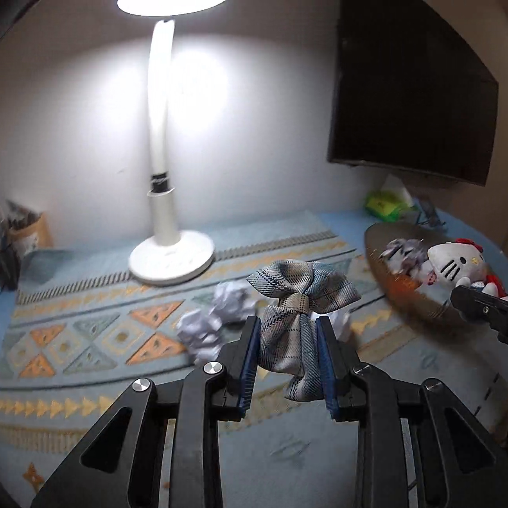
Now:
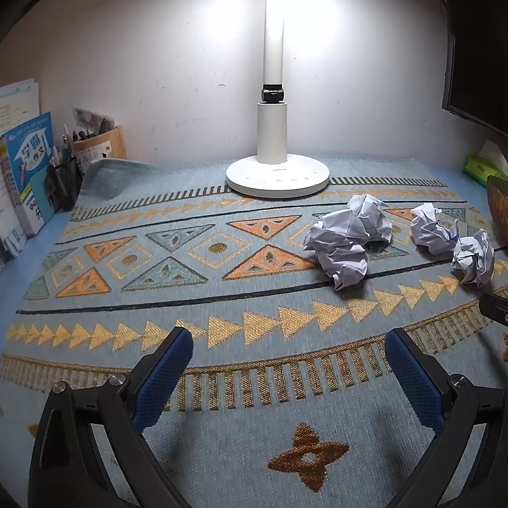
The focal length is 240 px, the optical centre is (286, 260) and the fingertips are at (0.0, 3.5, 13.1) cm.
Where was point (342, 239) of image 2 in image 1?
[194, 336]
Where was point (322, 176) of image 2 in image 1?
[204, 257]
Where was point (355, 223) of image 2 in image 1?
[204, 320]
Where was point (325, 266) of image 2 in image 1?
[190, 352]
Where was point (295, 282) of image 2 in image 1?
[173, 364]
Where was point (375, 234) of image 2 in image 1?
[233, 318]
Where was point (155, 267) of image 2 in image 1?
[82, 353]
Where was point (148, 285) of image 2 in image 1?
[80, 369]
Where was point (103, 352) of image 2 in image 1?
[59, 419]
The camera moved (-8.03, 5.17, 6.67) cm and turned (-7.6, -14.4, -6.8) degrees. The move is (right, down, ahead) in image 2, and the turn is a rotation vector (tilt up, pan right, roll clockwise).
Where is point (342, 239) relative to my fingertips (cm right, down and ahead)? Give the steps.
Same point in image 1: (194, 336)
Lens distortion: too large to triangulate
Depth ≈ 17.7 cm
Right of the camera = (x - centre x) · depth / focal length = (342 - 286) · 17.7 / 240 = 4.1 cm
Down from the camera = (y - centre y) · depth / focal length = (239 - 260) · 17.7 / 240 = -1.5 cm
Offset = (right, down, depth) - fingertips = (4.1, -1.5, 17.7) - (0.0, 3.5, 13.1) = (4.1, -5.0, 4.6) cm
Between the fingers? no
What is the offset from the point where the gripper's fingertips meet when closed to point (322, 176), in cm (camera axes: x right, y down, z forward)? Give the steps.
Same point in image 1: (204, 257)
Lens distortion: too large to triangulate
Depth ≈ 32.1 cm
Right of the camera ≈ 5.0 cm
Down from the camera ≈ -11.8 cm
Offset = (right, down, depth) - fingertips = (5.0, -11.8, 32.1) - (0.0, 3.5, 13.1) = (5.0, -15.3, 19.0) cm
Between the fingers? no
